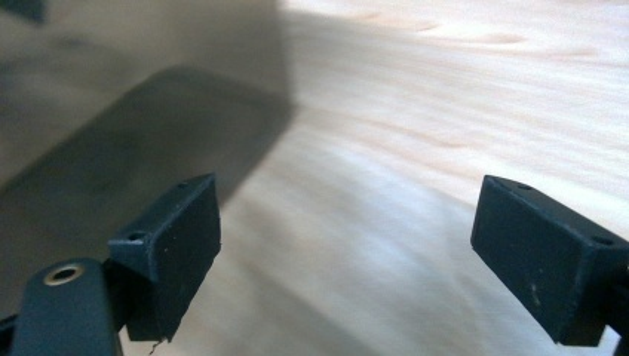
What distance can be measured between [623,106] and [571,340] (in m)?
0.136

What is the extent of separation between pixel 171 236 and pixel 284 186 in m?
0.083

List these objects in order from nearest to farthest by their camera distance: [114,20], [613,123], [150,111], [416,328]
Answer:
1. [416,328]
2. [613,123]
3. [150,111]
4. [114,20]

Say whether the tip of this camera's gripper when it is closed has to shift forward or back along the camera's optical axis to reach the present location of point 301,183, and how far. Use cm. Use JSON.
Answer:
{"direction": "forward", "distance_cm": 3.6}

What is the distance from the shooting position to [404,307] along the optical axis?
109 mm

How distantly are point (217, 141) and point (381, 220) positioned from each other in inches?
3.86

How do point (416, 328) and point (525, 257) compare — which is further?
point (416, 328)

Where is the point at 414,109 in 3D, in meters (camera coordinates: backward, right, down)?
(-0.165, 0.052, -0.035)

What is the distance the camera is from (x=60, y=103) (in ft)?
0.736

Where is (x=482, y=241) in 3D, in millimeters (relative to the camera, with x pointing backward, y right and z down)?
(-93, 49, 18)

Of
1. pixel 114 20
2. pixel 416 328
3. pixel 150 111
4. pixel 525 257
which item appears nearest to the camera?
pixel 525 257

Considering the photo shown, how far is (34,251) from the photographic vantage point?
14.9cm

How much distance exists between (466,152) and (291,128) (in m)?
0.086

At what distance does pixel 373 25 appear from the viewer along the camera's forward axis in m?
0.221

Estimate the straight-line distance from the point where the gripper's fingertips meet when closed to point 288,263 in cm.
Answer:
3.5

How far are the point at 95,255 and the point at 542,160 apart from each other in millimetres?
191

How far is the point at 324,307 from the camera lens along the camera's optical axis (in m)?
0.114

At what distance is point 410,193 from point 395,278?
0.037 metres

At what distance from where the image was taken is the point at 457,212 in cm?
12.7

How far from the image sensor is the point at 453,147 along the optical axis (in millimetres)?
147

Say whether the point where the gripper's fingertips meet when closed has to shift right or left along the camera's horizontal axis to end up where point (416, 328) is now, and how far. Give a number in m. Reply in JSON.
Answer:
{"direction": "right", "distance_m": 0.025}

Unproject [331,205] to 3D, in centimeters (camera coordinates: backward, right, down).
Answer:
(-13.9, 0.8, 1.2)

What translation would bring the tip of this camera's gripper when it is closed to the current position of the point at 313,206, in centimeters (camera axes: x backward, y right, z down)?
(-2.7, -0.9, 0.6)

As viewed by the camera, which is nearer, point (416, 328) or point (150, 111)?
point (416, 328)

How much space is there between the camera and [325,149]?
0.521 feet

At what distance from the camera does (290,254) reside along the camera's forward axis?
0.420 ft

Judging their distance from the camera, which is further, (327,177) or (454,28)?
(454,28)
